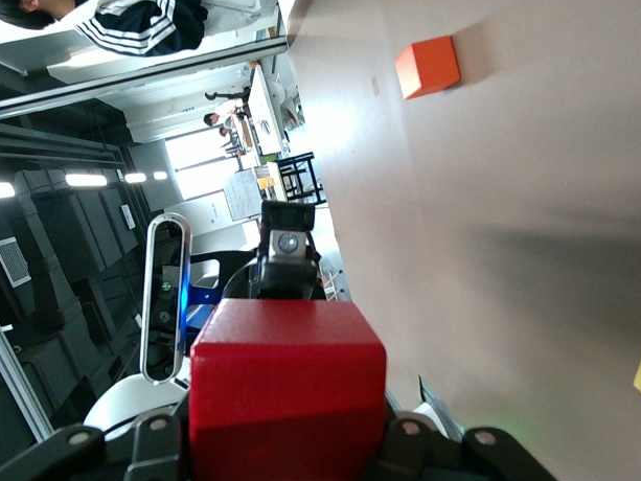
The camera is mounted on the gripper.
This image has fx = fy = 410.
[request] Which is at less depth: the spot at column 503, row 270 or the spot at column 344, row 350?
[reply] spot at column 344, row 350
[request] Measured from the camera, is the spot at column 493, row 255 farther than the spot at column 332, row 90?
[reply] No
[request] From the camera's point of view, is the spot at column 427, row 181 more than 0.33 meters away?
[reply] Yes
[request] Camera distance of the spot at column 183, row 288 (meters)? Number only.
[reply] 0.307
